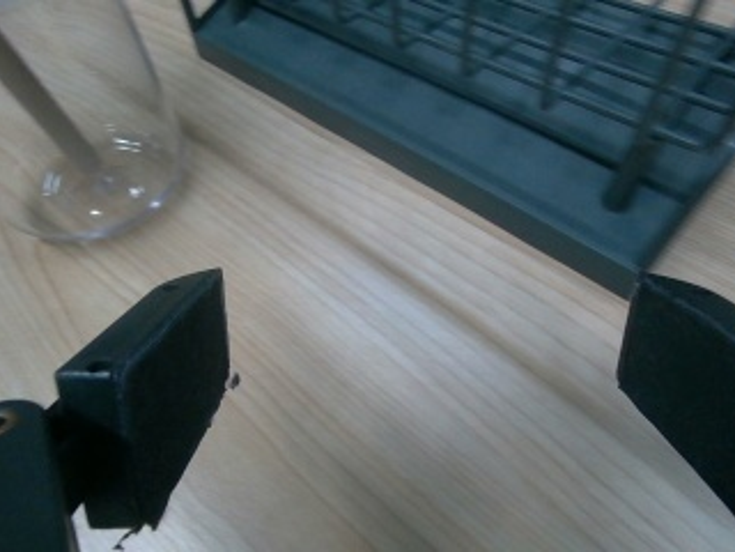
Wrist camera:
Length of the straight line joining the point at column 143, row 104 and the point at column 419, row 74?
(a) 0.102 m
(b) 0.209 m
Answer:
a
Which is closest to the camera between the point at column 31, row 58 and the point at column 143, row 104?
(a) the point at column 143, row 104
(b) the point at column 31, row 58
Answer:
b
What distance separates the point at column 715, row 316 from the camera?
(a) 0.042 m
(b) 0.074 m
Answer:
b
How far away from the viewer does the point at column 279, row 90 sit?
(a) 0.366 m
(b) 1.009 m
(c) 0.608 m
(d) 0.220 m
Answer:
d
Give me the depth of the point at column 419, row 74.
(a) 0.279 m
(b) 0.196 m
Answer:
b
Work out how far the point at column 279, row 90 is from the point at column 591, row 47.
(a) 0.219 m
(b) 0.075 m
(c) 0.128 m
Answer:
c
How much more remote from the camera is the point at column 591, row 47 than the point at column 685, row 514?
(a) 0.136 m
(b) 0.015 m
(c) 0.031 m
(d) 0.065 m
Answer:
d
